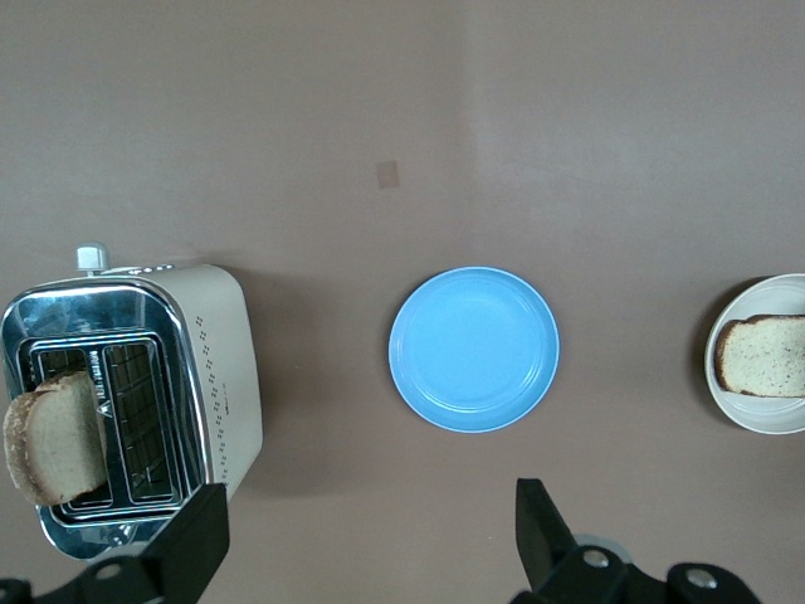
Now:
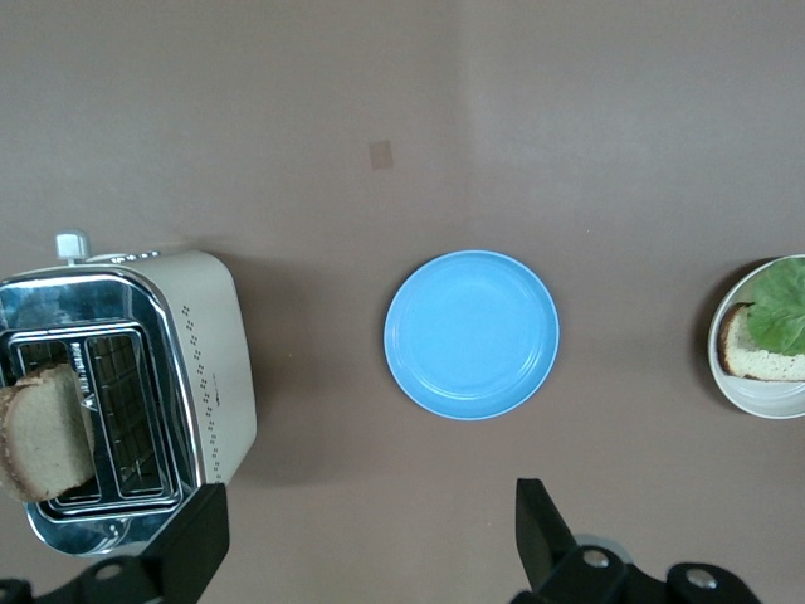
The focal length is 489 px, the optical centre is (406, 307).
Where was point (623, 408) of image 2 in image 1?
[622, 422]
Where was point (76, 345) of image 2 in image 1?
[94, 353]
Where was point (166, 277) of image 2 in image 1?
[180, 289]
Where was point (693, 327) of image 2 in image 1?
[691, 344]
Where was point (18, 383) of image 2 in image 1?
[37, 388]
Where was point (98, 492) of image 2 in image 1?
[110, 497]
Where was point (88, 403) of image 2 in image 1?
[103, 409]
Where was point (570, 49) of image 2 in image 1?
[569, 76]
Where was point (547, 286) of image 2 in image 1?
[548, 302]
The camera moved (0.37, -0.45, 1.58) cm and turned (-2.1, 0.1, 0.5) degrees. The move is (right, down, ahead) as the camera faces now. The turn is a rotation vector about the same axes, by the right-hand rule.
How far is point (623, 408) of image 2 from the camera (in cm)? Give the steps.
In image 1: (622, 422)
Lens distortion: small
Without the rotation = (622, 422) rotated by (2.1, -0.1, -0.5) degrees = (620, 401)
Parallax in y = 401 - 408 = -7 px, too small to triangulate
Depth ~ 59.9 cm
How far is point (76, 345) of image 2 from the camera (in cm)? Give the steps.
In image 1: (94, 353)
Lens distortion: small
Without the rotation = (94, 353) rotated by (2.1, -0.1, -0.5) degrees = (94, 338)
Parallax in x = 94 - 76 = 18 px
Pixels from centre = 94 - 406 = -312 px
Depth = (focal length * move right - pixels from centre * move ahead) / parallax = (489 * 0.37 - (-312) * 1.58) / 18 = (180.93 - (-492.96)) / 18 = 673.89 / 18 = 37.4 cm
